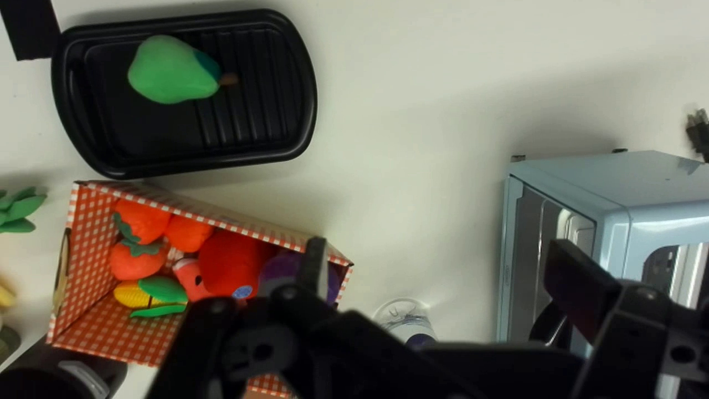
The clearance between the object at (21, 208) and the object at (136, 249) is 90 mm.
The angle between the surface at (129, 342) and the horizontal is 79°.
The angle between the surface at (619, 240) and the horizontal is 8°.
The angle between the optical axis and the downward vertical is 19°.
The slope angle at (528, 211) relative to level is 89°.
